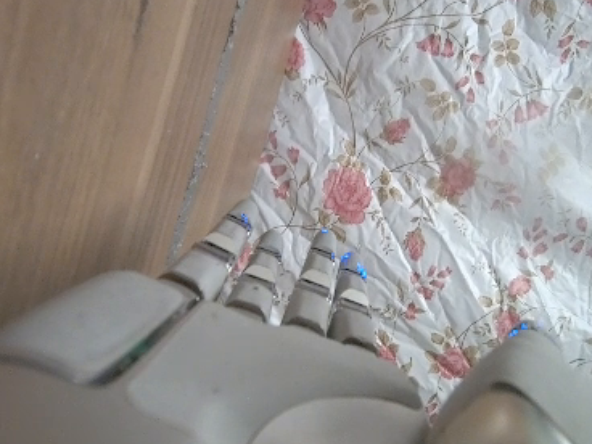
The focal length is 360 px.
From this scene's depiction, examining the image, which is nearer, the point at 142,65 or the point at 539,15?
the point at 142,65

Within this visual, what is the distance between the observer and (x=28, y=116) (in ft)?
0.432

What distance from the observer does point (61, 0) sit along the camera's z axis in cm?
13.3

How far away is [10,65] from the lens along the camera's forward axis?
12.0 centimetres

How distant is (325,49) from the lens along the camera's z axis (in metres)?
0.552

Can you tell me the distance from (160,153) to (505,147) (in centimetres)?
50.7

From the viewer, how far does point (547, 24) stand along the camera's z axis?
0.514 metres

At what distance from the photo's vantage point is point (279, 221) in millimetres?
557

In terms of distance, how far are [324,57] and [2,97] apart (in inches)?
19.36

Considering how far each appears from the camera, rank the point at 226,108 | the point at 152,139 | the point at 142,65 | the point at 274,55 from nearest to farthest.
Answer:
1. the point at 142,65
2. the point at 152,139
3. the point at 226,108
4. the point at 274,55

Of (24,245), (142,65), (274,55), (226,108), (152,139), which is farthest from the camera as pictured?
(274,55)

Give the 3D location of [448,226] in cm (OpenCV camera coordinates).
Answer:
(24.2, 0.6, 54.7)

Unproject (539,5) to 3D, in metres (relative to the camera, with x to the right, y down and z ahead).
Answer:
(0.362, -0.295, 0.513)

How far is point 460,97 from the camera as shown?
528mm

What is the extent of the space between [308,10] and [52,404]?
59.3cm

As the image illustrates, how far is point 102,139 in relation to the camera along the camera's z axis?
0.173 metres

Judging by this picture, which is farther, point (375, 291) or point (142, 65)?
point (375, 291)

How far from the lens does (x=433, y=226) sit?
54.7 centimetres

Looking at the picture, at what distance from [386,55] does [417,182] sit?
0.180 m

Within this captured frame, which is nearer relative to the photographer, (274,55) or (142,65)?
(142,65)

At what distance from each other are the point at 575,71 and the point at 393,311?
1.434 ft

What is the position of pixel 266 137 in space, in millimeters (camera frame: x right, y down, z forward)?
(-40, -114, 547)

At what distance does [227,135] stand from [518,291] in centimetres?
49.3
